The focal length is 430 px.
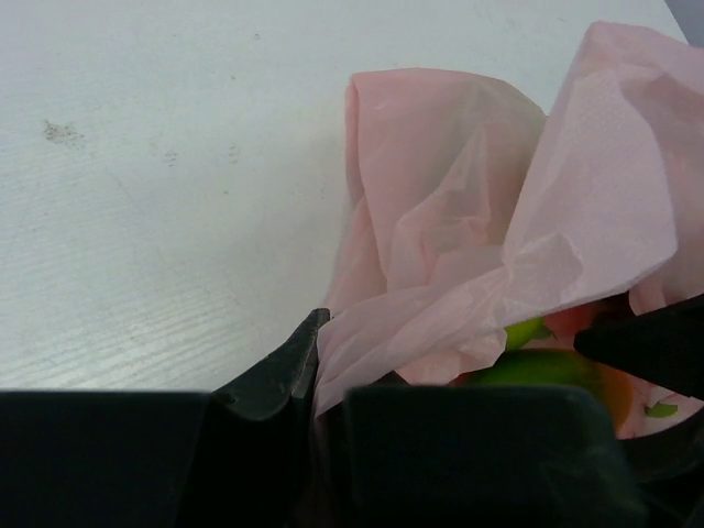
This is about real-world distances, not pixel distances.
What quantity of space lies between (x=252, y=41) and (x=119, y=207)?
0.505 feet

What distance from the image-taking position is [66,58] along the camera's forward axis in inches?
10.10

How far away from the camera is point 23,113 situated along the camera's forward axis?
239 mm

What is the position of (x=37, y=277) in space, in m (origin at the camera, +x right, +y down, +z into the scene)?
(-0.160, 0.004, 0.220)

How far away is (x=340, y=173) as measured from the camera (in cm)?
29.5

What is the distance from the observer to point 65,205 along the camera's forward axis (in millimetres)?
233

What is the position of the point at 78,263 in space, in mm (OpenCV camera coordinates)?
(-144, -4, 228)

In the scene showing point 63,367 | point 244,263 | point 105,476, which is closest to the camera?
point 105,476

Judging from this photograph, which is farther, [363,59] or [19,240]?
[363,59]

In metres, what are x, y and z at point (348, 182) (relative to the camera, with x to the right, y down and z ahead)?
(0.001, -0.061, 0.294)

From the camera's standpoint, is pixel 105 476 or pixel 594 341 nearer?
pixel 105 476

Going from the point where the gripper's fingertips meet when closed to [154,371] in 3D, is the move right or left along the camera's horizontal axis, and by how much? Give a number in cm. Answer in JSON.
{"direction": "left", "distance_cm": 9.7}

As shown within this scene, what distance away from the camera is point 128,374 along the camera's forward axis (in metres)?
0.222

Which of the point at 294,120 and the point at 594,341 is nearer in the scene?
the point at 594,341

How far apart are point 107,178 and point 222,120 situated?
7.9 cm

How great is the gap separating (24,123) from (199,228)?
0.364ft

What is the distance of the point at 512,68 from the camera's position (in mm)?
391

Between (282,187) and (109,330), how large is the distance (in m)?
0.130

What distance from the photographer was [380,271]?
0.269m

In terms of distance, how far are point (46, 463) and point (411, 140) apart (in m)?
0.276

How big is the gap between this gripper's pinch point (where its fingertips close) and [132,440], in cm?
11.8

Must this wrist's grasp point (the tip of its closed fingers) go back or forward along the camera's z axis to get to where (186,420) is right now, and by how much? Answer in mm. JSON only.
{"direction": "back", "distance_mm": 116}

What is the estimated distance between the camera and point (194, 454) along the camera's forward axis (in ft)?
0.104

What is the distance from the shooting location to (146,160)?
0.832 ft

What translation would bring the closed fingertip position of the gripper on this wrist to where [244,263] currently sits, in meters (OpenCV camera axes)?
(-0.056, -0.021, 0.107)

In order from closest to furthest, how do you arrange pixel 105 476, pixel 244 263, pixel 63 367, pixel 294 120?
pixel 105 476
pixel 63 367
pixel 244 263
pixel 294 120

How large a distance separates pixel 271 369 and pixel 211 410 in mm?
58
